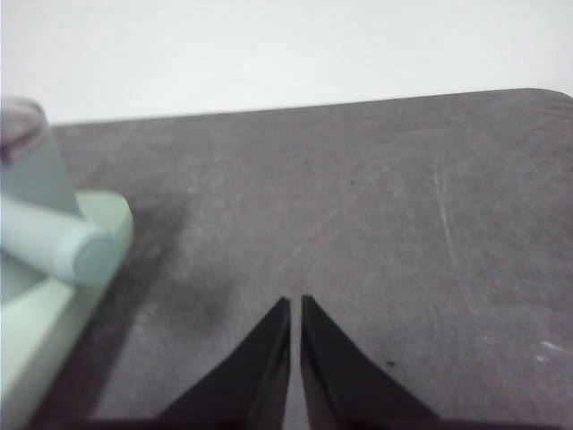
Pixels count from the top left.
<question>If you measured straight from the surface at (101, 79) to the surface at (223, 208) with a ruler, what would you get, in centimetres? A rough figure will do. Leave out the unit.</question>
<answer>42</answer>
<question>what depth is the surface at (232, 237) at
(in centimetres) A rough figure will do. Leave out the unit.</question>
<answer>38</answer>
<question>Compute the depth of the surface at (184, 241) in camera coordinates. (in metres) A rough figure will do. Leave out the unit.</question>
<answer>0.38</answer>
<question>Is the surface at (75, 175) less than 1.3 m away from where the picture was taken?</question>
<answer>Yes.</answer>
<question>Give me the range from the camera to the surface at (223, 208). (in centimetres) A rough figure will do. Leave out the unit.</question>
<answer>43</answer>
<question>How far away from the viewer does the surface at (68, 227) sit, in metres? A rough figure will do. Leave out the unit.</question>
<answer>0.19</answer>
